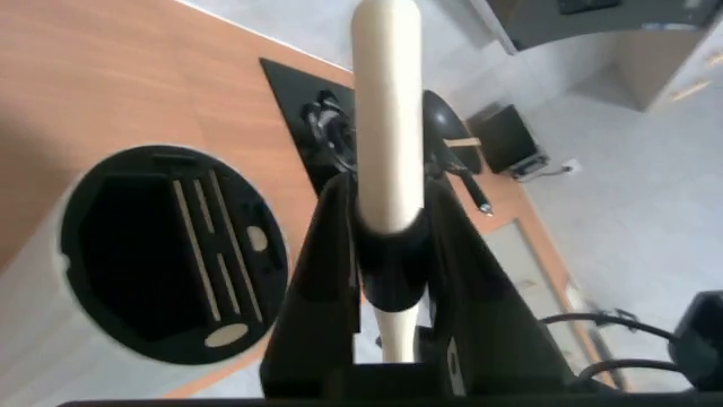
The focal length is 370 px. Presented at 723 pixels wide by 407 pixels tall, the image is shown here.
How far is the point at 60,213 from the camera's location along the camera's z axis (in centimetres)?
17.3

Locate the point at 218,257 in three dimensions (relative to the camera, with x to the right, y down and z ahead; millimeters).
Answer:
(-89, 32, 226)

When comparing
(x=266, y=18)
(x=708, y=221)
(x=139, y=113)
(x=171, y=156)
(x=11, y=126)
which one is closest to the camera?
(x=171, y=156)

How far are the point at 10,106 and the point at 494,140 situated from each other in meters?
1.62

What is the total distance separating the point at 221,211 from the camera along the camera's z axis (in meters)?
0.24

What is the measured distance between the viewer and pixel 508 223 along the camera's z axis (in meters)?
1.50

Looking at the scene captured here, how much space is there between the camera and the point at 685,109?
56.18 inches

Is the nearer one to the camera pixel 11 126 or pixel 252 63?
pixel 11 126

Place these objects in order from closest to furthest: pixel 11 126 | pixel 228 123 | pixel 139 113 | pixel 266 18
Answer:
pixel 11 126, pixel 139 113, pixel 228 123, pixel 266 18

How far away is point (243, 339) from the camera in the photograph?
216 mm

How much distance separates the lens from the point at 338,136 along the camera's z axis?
2.653ft

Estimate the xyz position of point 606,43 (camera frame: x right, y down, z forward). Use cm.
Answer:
(90.5, -60.2, 135.0)

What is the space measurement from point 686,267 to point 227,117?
176.9 centimetres

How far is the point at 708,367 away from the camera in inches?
6.89

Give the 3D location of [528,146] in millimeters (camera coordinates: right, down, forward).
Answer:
(736, -264, 1628)

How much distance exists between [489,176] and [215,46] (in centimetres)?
125.3

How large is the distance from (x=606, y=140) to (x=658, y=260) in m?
0.55

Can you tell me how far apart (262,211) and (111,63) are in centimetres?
36.1

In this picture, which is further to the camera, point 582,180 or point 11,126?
point 582,180

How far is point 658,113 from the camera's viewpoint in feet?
4.96

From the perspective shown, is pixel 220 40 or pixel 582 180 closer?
pixel 220 40

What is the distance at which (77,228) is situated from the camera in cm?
17.5

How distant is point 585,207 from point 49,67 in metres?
1.85
